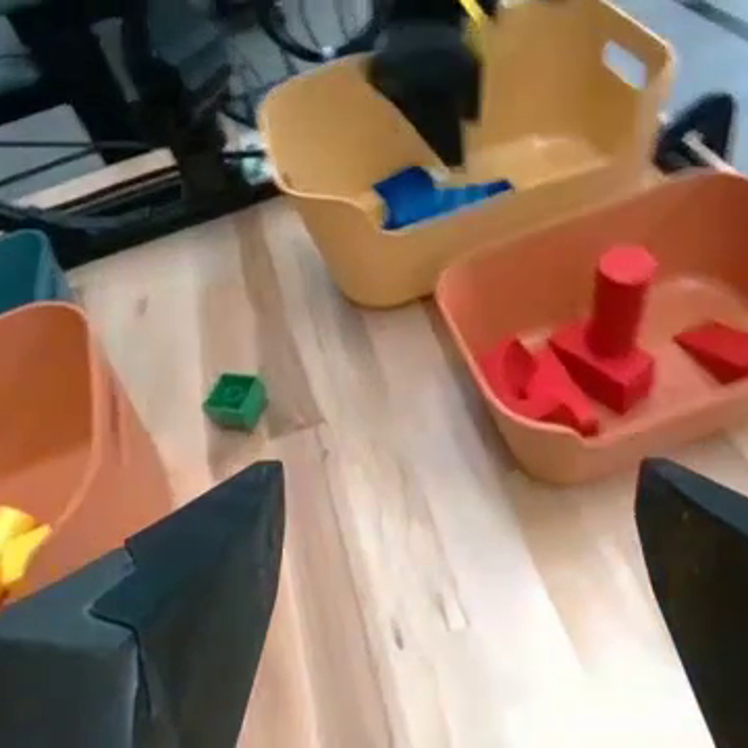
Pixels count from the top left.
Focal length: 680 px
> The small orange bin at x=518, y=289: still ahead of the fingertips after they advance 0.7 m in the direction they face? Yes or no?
No
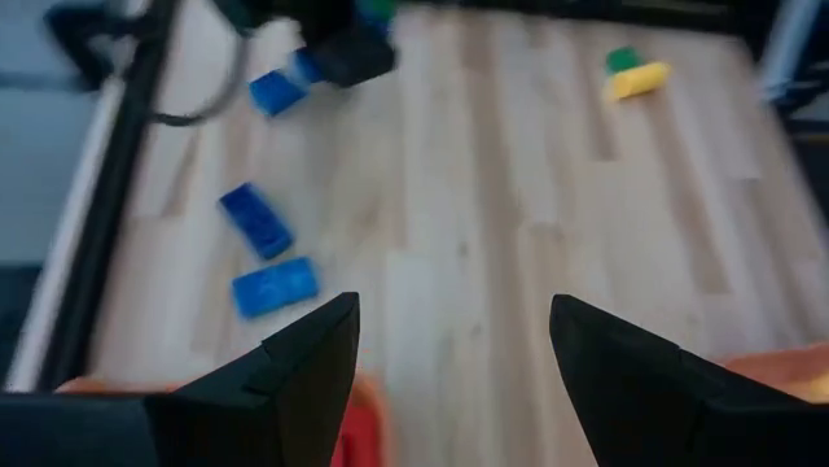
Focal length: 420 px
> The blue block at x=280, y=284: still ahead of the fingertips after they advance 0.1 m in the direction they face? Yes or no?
Yes
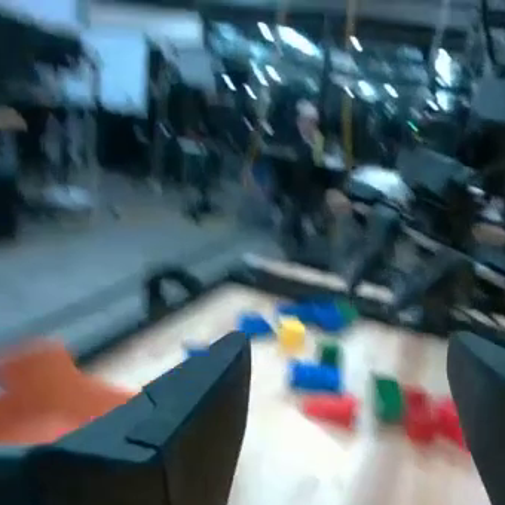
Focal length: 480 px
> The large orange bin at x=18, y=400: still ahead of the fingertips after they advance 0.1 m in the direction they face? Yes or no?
Yes
